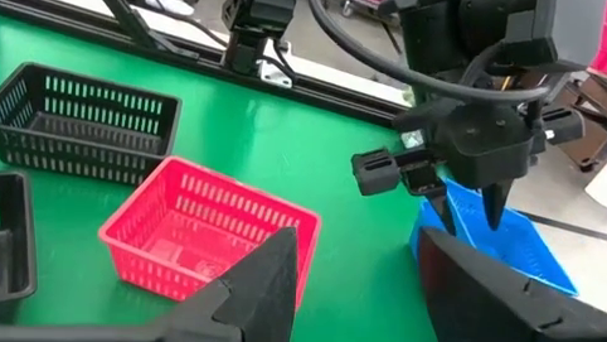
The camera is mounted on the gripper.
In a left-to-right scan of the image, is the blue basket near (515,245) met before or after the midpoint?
after

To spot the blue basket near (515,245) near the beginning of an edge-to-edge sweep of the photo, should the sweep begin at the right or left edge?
right

